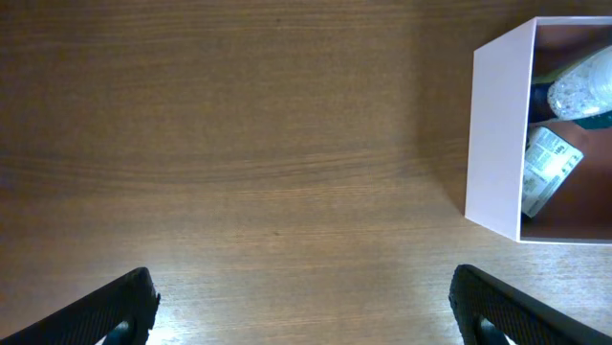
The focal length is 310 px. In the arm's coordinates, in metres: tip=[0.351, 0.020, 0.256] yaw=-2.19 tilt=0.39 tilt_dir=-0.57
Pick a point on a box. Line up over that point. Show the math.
Box: at (572, 220)
Where the gripper would land: (311, 188)
Error right in the picture ≈ 0.300 m
Error up in the picture ≈ -0.034 m
Picture right, in the arm's axes = (cos(yaw), sin(yaw)) = (cos(-2.19), sin(-2.19)) = (-0.580, -0.814)
Picture up, in the arm's axes = (-sin(yaw), cos(yaw)) = (0.814, -0.580)
Move = error right × picture right + error up × picture up = 0.300 × (-0.580, -0.814) + (-0.034) × (0.814, -0.580) = (-0.202, -0.224) m
Goal = tip + move = (0.351, 0.020) + (-0.202, -0.224) = (0.149, -0.204) m
Length of the move = √((-0.202)² + (-0.224)²) = 0.302 m
Lined up to begin with (within 0.02 m)? 0.302 ≥ 0.02, so no
